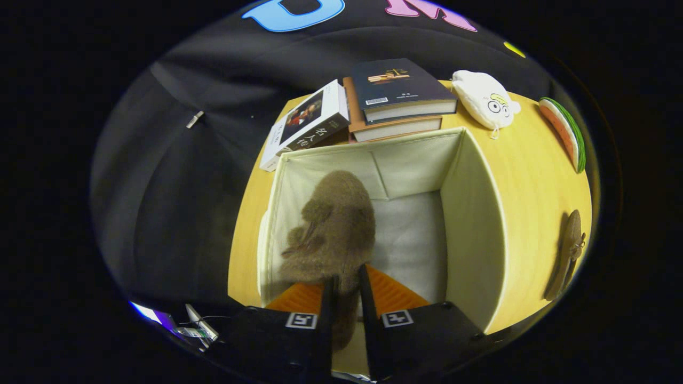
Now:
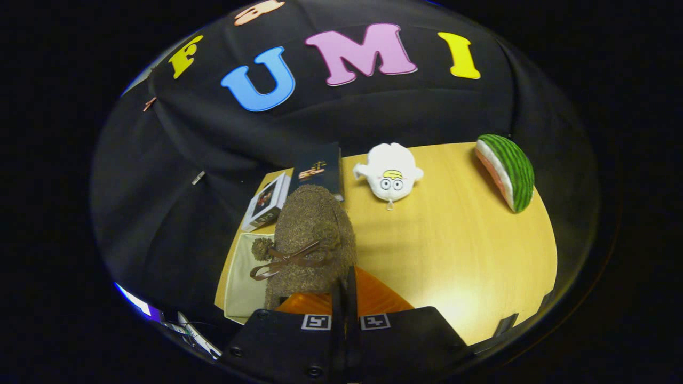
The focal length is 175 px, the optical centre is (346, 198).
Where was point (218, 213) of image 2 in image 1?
[222, 160]
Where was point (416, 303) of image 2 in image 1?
[532, 258]
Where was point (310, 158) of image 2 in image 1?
[374, 68]
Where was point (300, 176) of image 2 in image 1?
[370, 79]
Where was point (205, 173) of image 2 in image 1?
[204, 113]
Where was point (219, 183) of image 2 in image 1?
[222, 122]
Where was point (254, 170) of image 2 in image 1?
[271, 99]
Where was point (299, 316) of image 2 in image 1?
on the gripper
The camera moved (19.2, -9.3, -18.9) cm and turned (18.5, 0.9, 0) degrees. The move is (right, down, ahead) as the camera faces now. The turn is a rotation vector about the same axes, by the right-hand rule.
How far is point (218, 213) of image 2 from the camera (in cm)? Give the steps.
Same point in image 1: (222, 160)
Lens distortion: too large to triangulate
Estimated depth ≈ 89.1 cm
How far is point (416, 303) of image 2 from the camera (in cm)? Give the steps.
Same point in image 1: (532, 258)
Lens distortion: too large to triangulate
Estimated depth ≈ 29.6 cm
